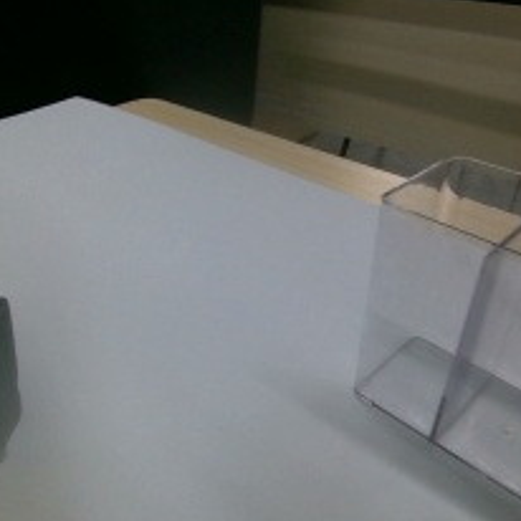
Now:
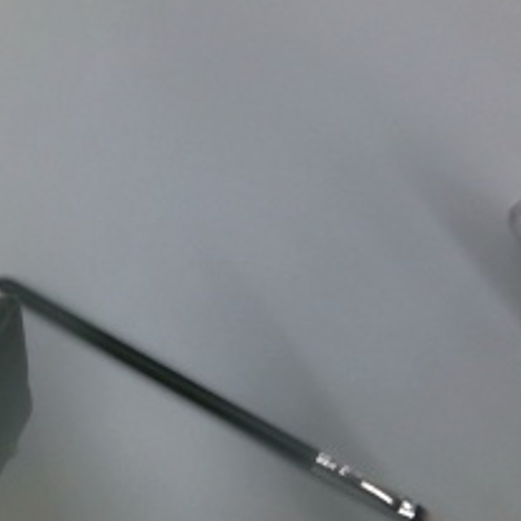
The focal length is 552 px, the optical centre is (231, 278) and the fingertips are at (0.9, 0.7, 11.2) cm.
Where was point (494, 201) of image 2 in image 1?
[338, 384]
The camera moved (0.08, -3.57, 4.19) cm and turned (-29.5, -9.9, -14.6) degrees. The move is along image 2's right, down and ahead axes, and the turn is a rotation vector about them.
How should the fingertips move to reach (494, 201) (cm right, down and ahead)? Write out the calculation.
Same point in image 1: (338, 384)
Lens distortion: small
Without the rotation = (338, 384) rotated by (29.5, 9.9, 14.6) degrees = (451, 132)
Shift in y = 132 - 201 = -69 px
Pixels from centre = 132 - 278 = -146 px
Depth = (focal length * move down - pixels from centre * move ahead) / shift = (552 * (-3.57) - (-146) * 4.19) / (-69) = (-1970.64 - (-611.74)) / (-69) = -1358.9 / (-69) = 19.7 cm
Right of the camera = (x - centre x) * depth / focal length = (494 - 231) * 19.7 / 552 = 9.4 cm
Down from the camera = (y - centre y) * depth / focal length = (201 - 278) * 19.7 / 552 = -2.7 cm
Offset = (right, down, depth) - fingertips = (9.4, -2.7, 19.7) - (0.9, 0.7, 11.2) = (8.5, -3.4, 8.5) cm
Would closing now pinch that exact spot? no
